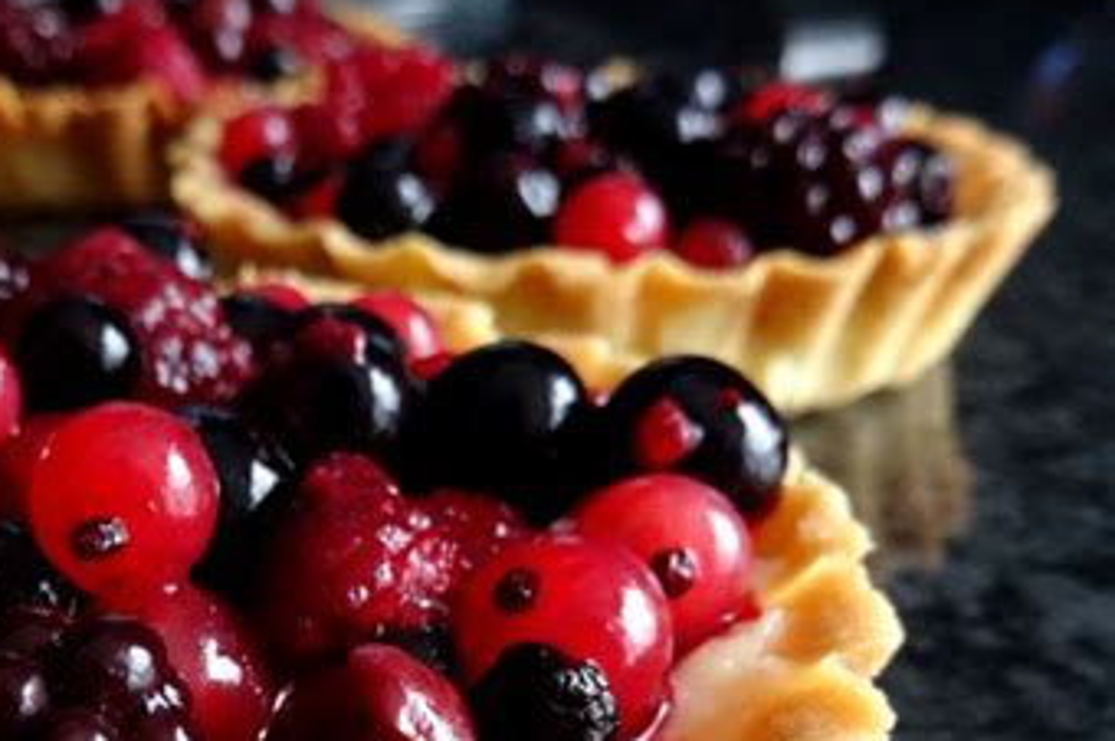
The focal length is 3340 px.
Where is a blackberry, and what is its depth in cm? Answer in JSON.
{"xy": [824, 178], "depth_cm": 31.7}
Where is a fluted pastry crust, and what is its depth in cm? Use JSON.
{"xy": [683, 300], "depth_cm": 30.9}
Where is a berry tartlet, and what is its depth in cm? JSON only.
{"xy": [641, 214], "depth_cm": 30.8}
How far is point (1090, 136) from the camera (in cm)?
42.0
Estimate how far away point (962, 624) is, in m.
0.291
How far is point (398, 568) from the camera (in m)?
0.231
